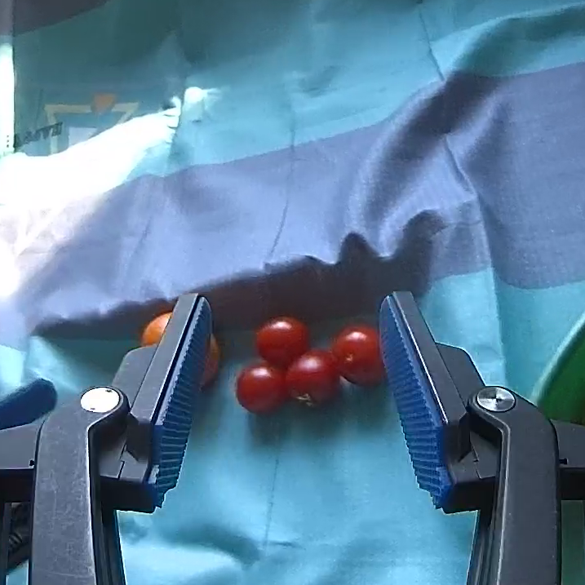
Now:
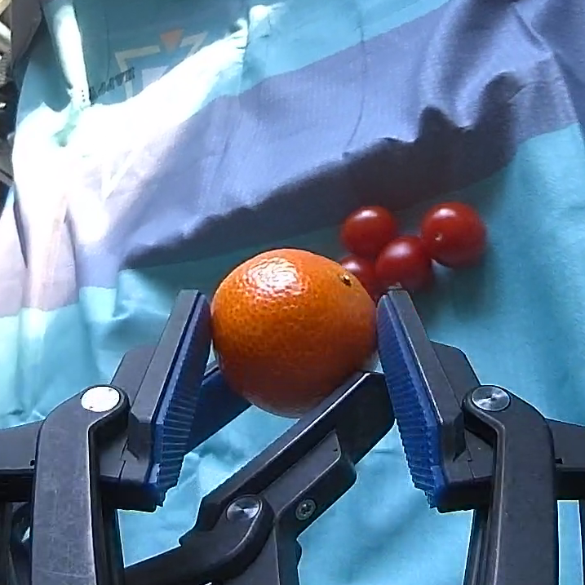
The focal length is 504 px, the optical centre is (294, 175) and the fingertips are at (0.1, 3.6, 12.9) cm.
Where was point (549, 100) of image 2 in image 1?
[468, 242]
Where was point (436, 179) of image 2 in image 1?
[351, 302]
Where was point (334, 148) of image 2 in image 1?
[255, 254]
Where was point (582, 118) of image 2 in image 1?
[497, 261]
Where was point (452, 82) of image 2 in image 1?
[377, 209]
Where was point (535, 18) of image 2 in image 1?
[464, 155]
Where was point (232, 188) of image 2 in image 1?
[152, 276]
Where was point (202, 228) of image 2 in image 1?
[118, 312]
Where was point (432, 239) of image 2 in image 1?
[342, 358]
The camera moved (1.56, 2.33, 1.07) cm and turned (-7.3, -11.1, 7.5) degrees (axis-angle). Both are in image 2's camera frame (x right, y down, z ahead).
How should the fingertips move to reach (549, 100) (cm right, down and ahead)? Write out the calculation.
In image 1: (468, 242)
Lens distortion: too large to triangulate
Depth by eye: about 20.3 cm
Right of the camera: about 11.4 cm
Down from the camera: about -3.3 cm
From the fingertips = (right, down, depth) - fingertips = (11.4, -3.3, 20.3) - (0.1, 3.6, 12.9) = (11.3, -6.9, 7.4) cm
Between the fingers? no
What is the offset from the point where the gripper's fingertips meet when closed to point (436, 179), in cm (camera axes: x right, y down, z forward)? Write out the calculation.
In image 1: (351, 302)
Lens distortion: small
With the camera's turn undone = (351, 302) rotated by (7.3, 11.1, -7.5) degrees = (463, 224)
Parallax in y = 224 - 179 = 45 px
Pixels from centre = 224 - 175 = 49 px
Depth = (focal length * move down - pixels from centre * move ahead) / parallax = (504 * 2.33 - 49 * 1.07) / 45 = (1174.32 - 52.43) / 45 = 1121.89 / 45 = 24.9 cm
Right of the camera: about 7.2 cm
Down from the camera: about 0.2 cm
From the fingertips = (right, down, depth) - fingertips = (7.2, 0.2, 24.9) - (0.1, 3.6, 12.9) = (7.1, -3.4, 12.0) cm
Between the fingers? no
